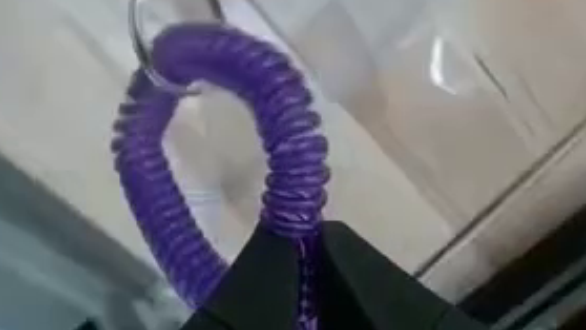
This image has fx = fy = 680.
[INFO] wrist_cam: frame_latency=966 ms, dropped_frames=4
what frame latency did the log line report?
966 ms

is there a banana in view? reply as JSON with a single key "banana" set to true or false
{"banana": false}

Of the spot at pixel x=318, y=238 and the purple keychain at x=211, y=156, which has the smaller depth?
the spot at pixel x=318, y=238

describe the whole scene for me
A coiled purple plastic loop with a silver metal ring at its top is in front of dark gripper fingers that come in from the bottom edge. Behind it is a pale beige surface with something clear and shiny, like transparent plastic, on the right. The corners are darker, with a grey-blue area at the lower left and a black area at the lower right.

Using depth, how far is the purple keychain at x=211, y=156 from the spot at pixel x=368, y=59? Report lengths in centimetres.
approx. 6.5 cm

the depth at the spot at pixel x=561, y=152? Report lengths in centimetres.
approx. 28.7 cm

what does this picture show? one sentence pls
A close wrist-camera view of a purple spiral coil keychain with a metal ring, at the tips of dark gripper fingers over a pale background.

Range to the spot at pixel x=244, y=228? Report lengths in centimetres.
approx. 26.2 cm

